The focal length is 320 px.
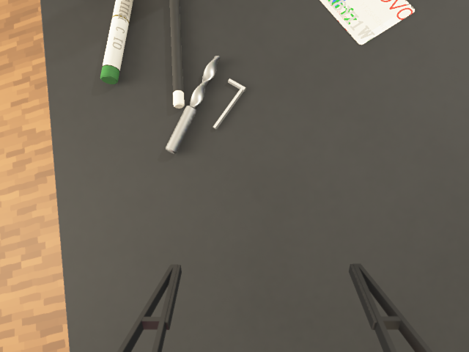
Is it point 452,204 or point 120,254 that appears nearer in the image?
point 452,204

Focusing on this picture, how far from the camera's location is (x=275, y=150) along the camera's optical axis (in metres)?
0.252

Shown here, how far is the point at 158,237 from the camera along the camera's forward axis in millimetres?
250

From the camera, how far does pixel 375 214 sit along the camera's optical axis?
23.0cm

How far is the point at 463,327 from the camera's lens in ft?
0.675

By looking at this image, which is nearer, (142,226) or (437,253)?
(437,253)

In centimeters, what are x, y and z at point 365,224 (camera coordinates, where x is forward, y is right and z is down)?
(22.9, 9.4, 3.5)

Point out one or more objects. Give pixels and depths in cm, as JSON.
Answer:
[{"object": "pen", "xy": [176, 54], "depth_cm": 27.6}, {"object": "marker", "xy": [116, 42], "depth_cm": 28.3}, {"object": "hex key", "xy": [233, 102], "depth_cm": 26.4}]

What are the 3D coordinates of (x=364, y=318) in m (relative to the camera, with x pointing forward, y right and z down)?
(0.215, 0.087, 0.096)

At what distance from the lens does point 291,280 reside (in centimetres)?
22.8

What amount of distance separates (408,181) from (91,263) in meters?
0.248

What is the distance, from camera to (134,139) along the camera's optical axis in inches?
10.76

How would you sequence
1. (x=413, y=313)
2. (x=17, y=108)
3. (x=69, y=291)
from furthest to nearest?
1. (x=17, y=108)
2. (x=69, y=291)
3. (x=413, y=313)

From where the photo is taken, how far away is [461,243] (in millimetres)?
217

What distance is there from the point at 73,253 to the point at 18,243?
984 mm

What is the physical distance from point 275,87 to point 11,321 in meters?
1.139

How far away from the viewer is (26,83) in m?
1.189

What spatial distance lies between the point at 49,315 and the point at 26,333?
0.088m
